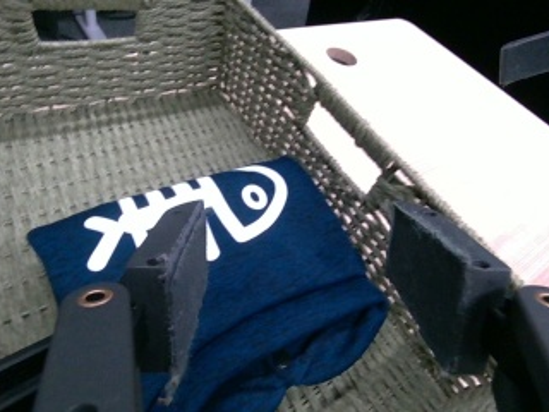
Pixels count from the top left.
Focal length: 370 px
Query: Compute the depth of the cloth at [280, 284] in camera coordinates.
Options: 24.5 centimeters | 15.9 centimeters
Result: 24.5 centimeters
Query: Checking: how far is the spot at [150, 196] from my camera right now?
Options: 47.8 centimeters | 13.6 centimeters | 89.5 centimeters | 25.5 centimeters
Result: 25.5 centimeters
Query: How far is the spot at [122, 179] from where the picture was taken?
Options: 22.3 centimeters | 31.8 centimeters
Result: 31.8 centimeters
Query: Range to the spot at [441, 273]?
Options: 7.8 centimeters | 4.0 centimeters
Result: 7.8 centimeters
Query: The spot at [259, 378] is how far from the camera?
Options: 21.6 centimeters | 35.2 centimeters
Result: 21.6 centimeters
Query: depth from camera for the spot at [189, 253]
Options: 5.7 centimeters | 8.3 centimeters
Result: 8.3 centimeters
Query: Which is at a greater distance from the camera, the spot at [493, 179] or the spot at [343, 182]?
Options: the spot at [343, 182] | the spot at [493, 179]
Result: the spot at [493, 179]
